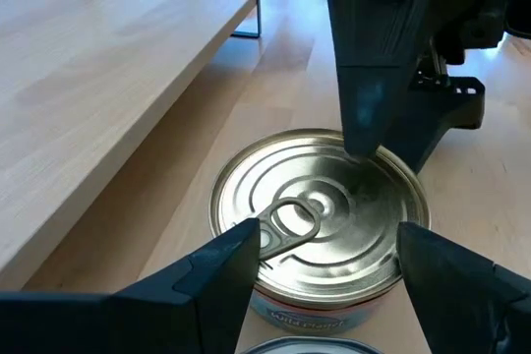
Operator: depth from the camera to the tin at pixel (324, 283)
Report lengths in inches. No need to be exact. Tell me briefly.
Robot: 4 inches or so.
